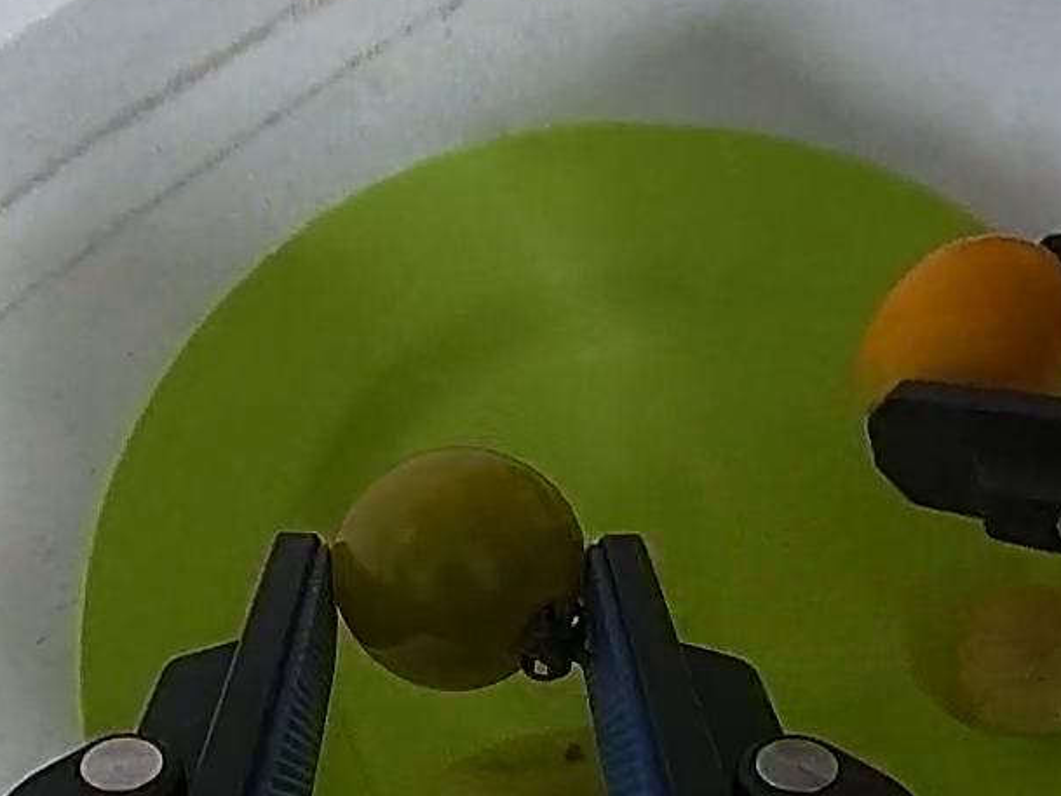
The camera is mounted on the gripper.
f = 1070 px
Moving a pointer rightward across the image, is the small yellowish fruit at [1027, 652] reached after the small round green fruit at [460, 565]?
yes
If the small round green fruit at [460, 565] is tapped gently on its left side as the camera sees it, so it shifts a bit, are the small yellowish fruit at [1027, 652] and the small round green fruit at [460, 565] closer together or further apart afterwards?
closer together
